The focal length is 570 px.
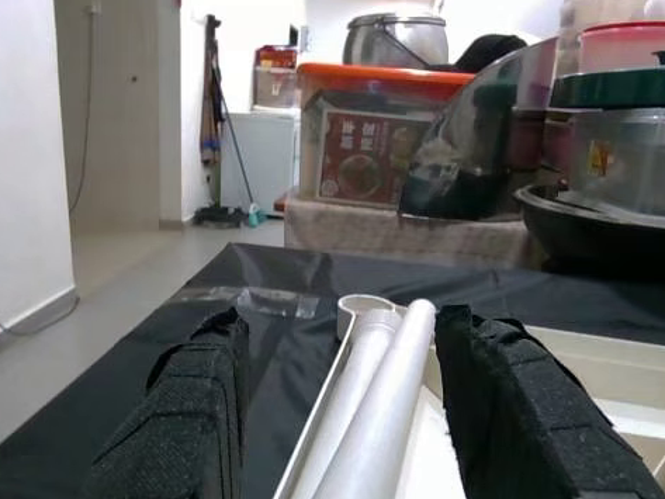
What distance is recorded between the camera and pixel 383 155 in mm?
1141

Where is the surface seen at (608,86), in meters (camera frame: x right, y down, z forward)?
(0.379, -0.224, 0.820)

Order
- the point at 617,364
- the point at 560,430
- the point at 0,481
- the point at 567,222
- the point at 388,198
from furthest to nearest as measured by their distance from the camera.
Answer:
the point at 388,198 > the point at 567,222 > the point at 617,364 > the point at 0,481 > the point at 560,430

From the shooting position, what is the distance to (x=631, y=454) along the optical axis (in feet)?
0.21

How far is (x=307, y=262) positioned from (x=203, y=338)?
0.66 m

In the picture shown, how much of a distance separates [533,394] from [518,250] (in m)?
1.10

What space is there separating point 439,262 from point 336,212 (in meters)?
0.23

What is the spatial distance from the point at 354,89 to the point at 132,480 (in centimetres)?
112.1

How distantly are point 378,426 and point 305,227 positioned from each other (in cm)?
89.9

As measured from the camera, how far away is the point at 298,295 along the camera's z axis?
616 millimetres

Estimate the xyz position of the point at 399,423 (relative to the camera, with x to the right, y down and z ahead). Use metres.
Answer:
(0.033, 0.087, 0.282)

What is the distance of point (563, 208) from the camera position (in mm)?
845

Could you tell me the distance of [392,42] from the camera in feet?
5.21

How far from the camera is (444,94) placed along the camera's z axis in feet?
3.63

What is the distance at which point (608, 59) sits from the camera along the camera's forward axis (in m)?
1.19

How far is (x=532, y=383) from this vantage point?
7.5cm

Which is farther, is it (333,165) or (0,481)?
(333,165)

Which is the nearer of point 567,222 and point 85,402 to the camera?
point 85,402

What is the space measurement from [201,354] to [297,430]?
31.0cm

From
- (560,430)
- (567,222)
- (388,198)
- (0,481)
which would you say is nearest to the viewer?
(560,430)

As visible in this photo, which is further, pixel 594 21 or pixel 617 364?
pixel 594 21

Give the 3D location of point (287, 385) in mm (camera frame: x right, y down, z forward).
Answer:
(-34, 105, 431)

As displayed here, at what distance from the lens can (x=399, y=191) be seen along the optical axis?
3.777ft
